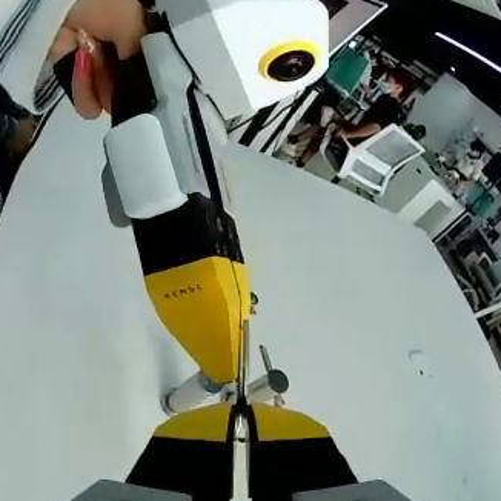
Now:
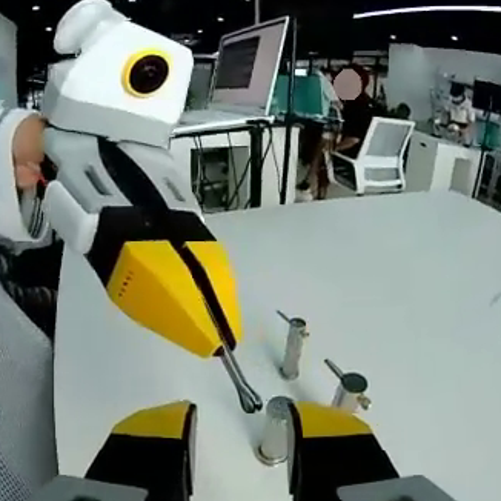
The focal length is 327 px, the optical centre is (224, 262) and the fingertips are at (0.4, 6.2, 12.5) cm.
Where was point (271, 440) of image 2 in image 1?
[182, 394]
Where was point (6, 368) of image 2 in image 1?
out of view
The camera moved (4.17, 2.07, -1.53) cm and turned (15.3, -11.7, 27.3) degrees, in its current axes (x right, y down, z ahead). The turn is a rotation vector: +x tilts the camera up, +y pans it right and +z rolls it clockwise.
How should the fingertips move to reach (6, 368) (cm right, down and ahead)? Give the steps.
In image 1: out of view, so can't triangulate
Estimated depth ≈ 24.4 cm
Right of the camera ≈ -20.3 cm
Down from the camera ≈ 9.9 cm
From the fingertips = (right, down, depth) - fingertips = (-20.3, 9.9, 24.4) - (0.4, 6.2, 12.5) = (-20.7, 3.7, 11.9) cm
Would closing now pinch that exact spot? no
